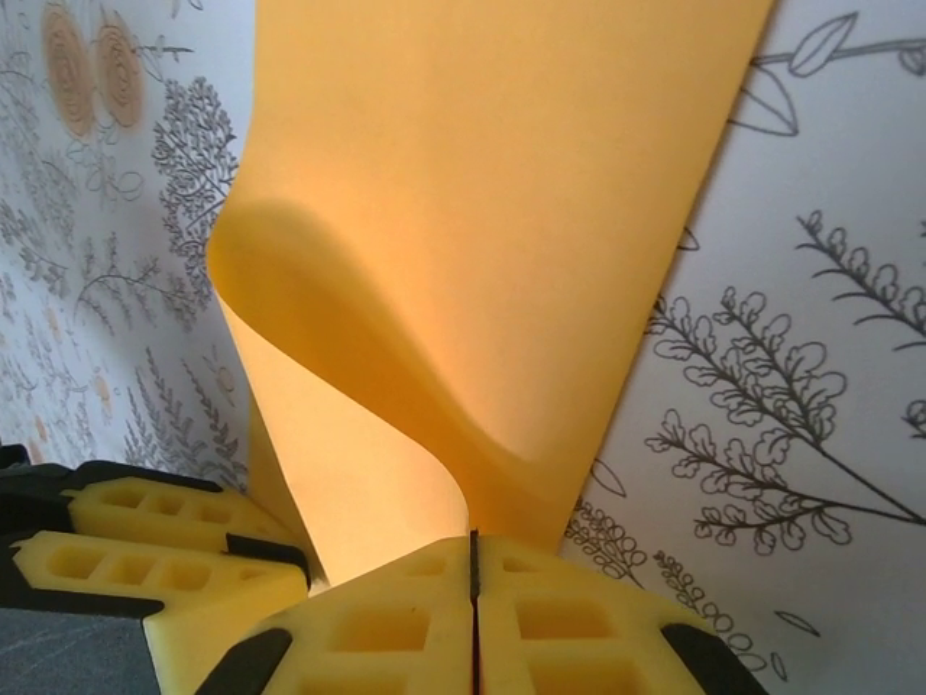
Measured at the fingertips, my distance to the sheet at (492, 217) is 6 cm.
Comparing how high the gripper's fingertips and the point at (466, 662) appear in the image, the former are higher.
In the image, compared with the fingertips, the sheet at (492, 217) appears higher.
